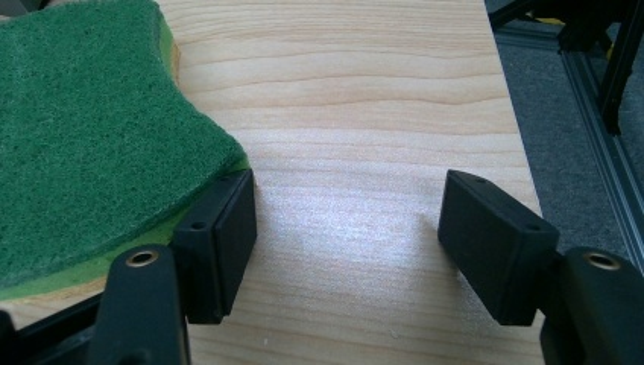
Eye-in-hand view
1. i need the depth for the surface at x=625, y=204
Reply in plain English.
The surface at x=625, y=204 lies at roughly 0.912 m from the camera.
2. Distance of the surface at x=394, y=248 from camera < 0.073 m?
no
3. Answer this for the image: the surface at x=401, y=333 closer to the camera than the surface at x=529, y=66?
yes
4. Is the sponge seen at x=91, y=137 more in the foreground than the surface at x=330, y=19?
yes
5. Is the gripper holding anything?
No, there is nothing between its fingers.
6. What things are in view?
Sponge, table, gripper fingers, carpet, dark metal frame
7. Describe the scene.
A black two-fingered gripper is open over a light wood-grain tabletop. A sponge with a green scouring top lies on the left, partly behind one finger. Beyond the right edge of the table, there is dark carpet and part of a dark metal frame.
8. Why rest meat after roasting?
Resting helps the meat keep more of its juices when it is cut.
